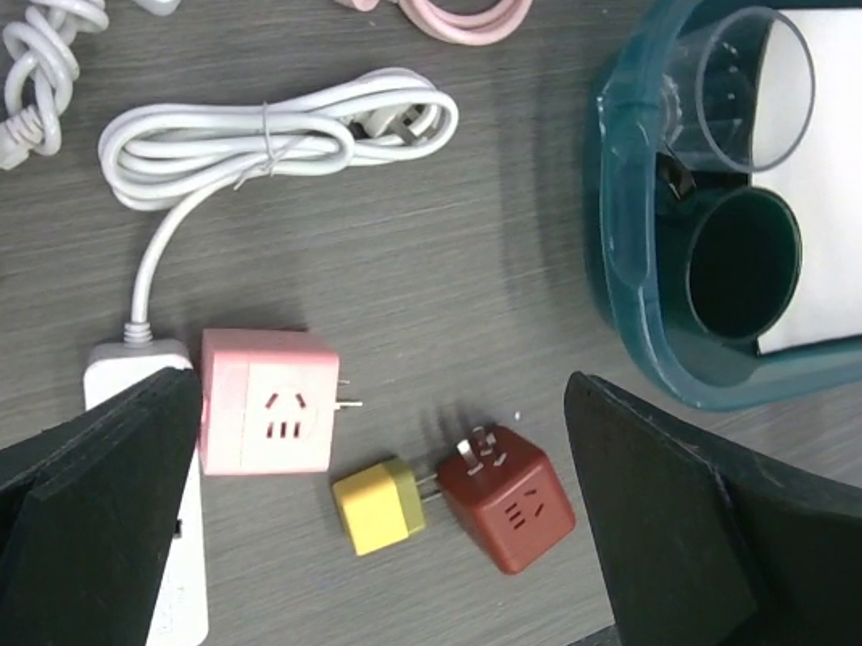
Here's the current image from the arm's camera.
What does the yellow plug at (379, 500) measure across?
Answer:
about 0.045 meters
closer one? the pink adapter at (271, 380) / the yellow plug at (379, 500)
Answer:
the pink adapter
